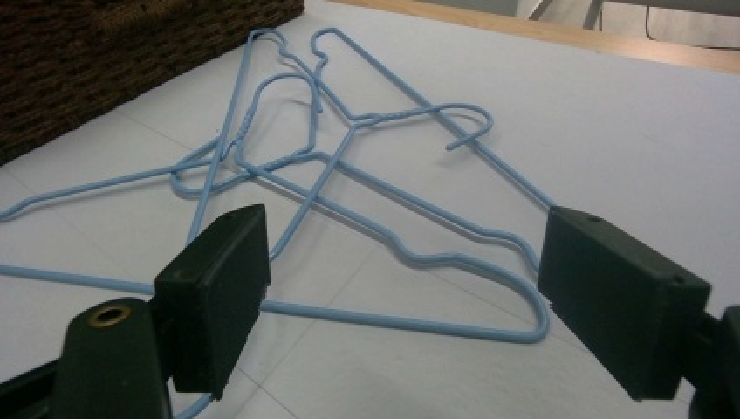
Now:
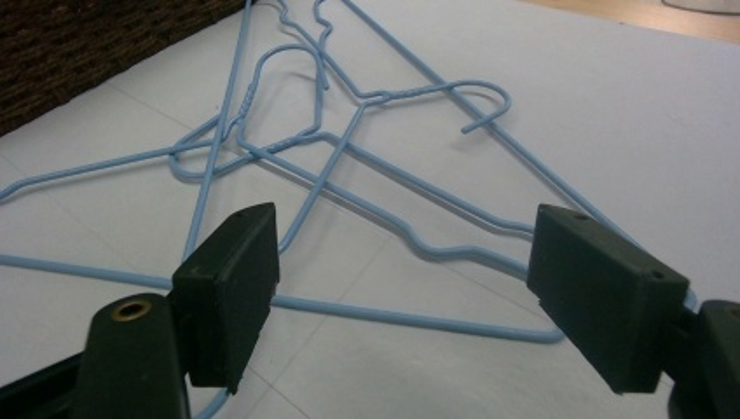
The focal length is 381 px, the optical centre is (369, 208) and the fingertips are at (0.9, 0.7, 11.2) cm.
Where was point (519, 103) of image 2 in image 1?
[501, 124]
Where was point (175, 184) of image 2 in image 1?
[175, 200]
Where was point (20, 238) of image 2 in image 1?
[25, 250]
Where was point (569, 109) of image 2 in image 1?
[549, 128]
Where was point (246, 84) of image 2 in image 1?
[245, 109]
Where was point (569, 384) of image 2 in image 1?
[549, 382]
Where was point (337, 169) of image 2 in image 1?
[328, 184]
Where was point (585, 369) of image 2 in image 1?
[566, 367]
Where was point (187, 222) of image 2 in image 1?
[184, 235]
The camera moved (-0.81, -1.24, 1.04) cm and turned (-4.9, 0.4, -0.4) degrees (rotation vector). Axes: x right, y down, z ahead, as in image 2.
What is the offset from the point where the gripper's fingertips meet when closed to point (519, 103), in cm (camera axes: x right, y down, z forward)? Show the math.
Same point in image 1: (501, 124)
Lens distortion: small
Corrected for the turn = (501, 124) rotated by (4.9, -0.4, 0.4) degrees = (502, 90)
Disparity in x = 502 − 519 = -17 px
Pixels from centre = 502 − 369 = 133 px
Depth = (focal length × move right − pixels from centre × move ahead) ÷ disparity = (381 × (-0.81) − 133 × 1.04) ÷ (-17) = (-308.61 − 138.32) ÷ (-17) = -446.93 ÷ (-17) = 26.3 cm
Right of the camera = (x − centre x) × depth ÷ focal length = (519 − 369) × 26.3 ÷ 381 = 10.4 cm
Down from the camera = (y − centre y) × depth ÷ focal length = (103 − 208) × 26.3 ÷ 381 = -7.2 cm
Offset = (right, down, depth) − fingertips = (10.4, -7.2, 26.3) − (0.9, 0.7, 11.2) = (9.5, -7.9, 15.1) cm
Between the fingers? no
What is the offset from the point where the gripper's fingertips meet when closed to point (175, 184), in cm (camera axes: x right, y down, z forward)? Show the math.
Same point in image 1: (175, 200)
Lens distortion: small
Corrected for the turn = (175, 200) rotated by (4.9, -0.4, 0.4) degrees = (171, 166)
Disparity in y = 166 − 184 = -18 px
Pixels from centre = 166 − 208 = -42 px
Depth = (focal length × move down − pixels from centre × move ahead) ÷ disparity = (381 × (-1.24) − (-42) × 1.04) ÷ (-18) = (-472.44 − (-43.68)) ÷ (-18) = -428.76 ÷ (-18) = 23.8 cm
Right of the camera = (x − centre x) × depth ÷ focal length = (175 − 369) × 23.8 ÷ 381 = -12.1 cm
Down from the camera = (y − centre y) × depth ÷ focal length = (184 − 208) × 23.8 ÷ 381 = -1.5 cm
Offset = (right, down, depth) − fingertips = (-12.1, -1.5, 23.8) − (0.9, 0.7, 11.2) = (-13.0, -2.2, 12.6) cm
Between the fingers? no
